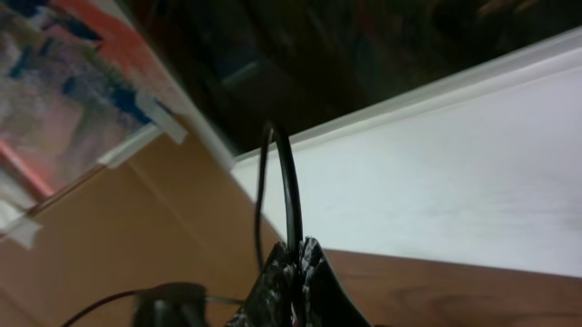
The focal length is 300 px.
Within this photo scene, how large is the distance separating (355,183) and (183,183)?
55.3 centimetres

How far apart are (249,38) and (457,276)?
106.9 cm

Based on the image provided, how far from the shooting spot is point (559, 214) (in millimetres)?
427

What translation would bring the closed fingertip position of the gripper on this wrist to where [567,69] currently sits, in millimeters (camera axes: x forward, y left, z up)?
(239, -319, 141)

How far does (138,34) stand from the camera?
90.1 centimetres

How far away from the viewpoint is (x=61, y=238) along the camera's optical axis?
74.4 cm

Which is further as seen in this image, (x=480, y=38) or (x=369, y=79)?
(x=369, y=79)

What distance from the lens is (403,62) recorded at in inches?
42.61

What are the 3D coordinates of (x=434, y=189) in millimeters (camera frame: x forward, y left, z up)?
(540, -268, -50)

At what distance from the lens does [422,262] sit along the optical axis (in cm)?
67.3

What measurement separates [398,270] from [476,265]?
16.8 centimetres

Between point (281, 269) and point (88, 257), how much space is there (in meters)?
0.894

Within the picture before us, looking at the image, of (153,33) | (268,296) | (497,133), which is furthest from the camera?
(153,33)

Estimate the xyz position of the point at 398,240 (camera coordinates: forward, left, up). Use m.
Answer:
(0.687, -0.258, -0.183)

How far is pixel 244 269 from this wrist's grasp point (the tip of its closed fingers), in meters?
0.968

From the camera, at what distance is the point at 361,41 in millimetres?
1151

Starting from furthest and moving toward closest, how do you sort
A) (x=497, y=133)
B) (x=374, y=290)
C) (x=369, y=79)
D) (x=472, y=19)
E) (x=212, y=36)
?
(x=369, y=79) > (x=212, y=36) > (x=472, y=19) > (x=374, y=290) > (x=497, y=133)

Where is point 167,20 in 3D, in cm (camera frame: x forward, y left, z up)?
(105.6, 43.5, 51.2)

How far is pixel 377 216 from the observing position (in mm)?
684

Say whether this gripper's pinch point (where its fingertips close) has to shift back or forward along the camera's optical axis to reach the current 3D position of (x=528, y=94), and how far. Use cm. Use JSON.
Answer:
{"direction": "forward", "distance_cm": 27.3}

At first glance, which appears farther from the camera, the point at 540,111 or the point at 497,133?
the point at 497,133

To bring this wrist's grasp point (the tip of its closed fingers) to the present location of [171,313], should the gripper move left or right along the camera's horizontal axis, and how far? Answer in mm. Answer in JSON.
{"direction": "left", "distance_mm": 108}

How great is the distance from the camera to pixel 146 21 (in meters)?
1.015

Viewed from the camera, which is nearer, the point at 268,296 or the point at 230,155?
the point at 268,296

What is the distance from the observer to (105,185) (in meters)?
0.817

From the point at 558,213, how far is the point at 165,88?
0.977m

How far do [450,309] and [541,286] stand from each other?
0.490 ft
